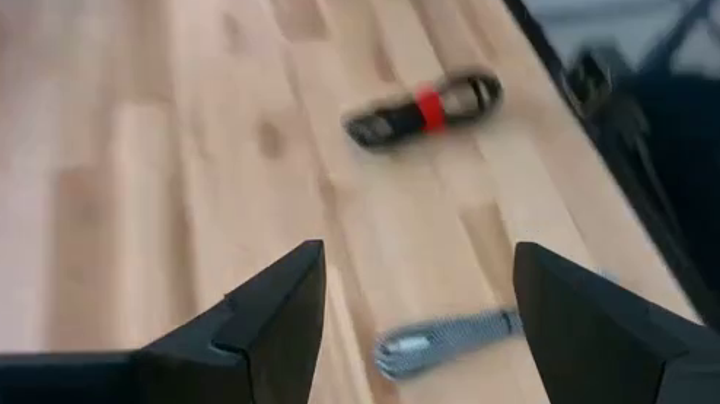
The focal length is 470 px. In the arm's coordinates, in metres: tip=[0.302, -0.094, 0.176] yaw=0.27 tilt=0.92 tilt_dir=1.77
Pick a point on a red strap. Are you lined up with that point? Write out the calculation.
Red strap: at (430, 99)
Going straight down, the gripper lands at: (378, 396)
Offset right in the image ≈ 0.035 m
Offset up in the image ≈ 0.201 m
Image right, in the arm's axes = (cos(yaw), sin(yaw)) = (cos(0.27), sin(0.27)) = (0.964, 0.267)
Image up, in the arm's axes = (-sin(yaw), cos(yaw)) = (-0.267, 0.964)
Move = offset right × image right + offset up × image up = 0.035 × (0.964, 0.267) + 0.201 × (-0.267, 0.964) = (-0.020, 0.203) m
Goal = tip + move = (0.302, -0.094) + (-0.020, 0.203) = (0.282, 0.109) m
Distance to move = √((-0.020)² + 0.203²) = 0.204 m
Lined up (within 0.02 m)? 0.204 ≥ 0.02, so no
